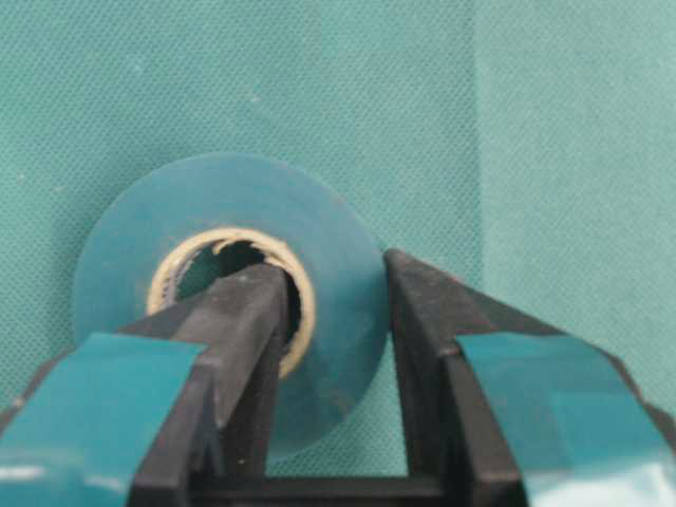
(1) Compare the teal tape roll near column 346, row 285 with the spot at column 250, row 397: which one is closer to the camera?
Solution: The spot at column 250, row 397.
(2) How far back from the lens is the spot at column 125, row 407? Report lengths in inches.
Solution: About 3.0 inches.
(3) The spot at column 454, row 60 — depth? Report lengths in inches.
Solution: About 6.1 inches.
